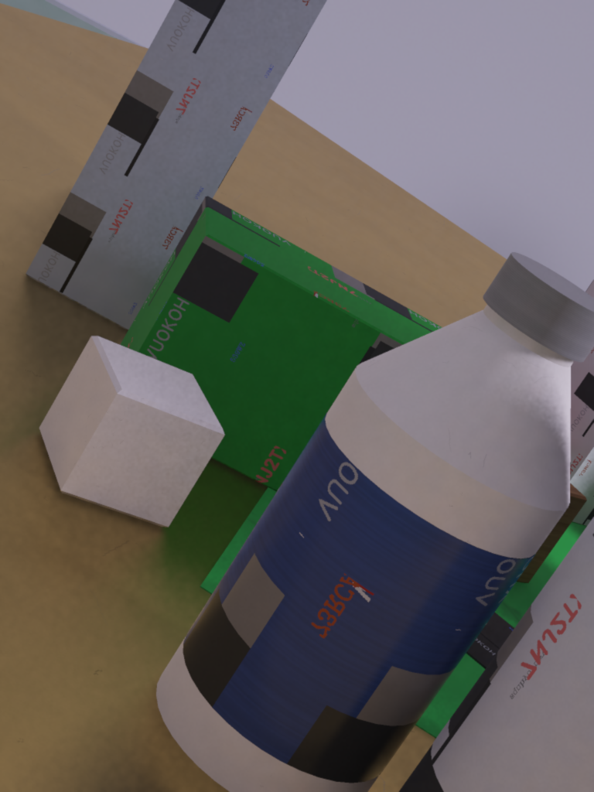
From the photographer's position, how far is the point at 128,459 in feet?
1.56

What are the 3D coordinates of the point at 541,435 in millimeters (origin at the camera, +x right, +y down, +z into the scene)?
(59, 9, 358)

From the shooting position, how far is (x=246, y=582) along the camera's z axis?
0.38 meters

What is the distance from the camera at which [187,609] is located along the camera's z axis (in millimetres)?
452

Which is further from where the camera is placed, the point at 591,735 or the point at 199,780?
the point at 199,780

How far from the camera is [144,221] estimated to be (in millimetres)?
638

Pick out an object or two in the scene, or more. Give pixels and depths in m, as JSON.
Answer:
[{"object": "block", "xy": [130, 432], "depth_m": 0.472}]

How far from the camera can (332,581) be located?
0.36m

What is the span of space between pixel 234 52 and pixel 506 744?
362mm

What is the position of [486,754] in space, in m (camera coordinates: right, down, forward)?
(0.044, 0.083, 0.343)

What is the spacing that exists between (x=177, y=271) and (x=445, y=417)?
233 millimetres

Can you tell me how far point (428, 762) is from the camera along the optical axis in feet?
1.19

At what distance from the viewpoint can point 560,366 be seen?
36.3 centimetres

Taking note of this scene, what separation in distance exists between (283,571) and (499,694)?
0.06 meters

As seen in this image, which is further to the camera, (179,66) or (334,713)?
(179,66)

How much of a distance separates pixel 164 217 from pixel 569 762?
0.37 metres

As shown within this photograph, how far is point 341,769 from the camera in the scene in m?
0.38

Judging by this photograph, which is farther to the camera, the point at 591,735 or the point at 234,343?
the point at 234,343
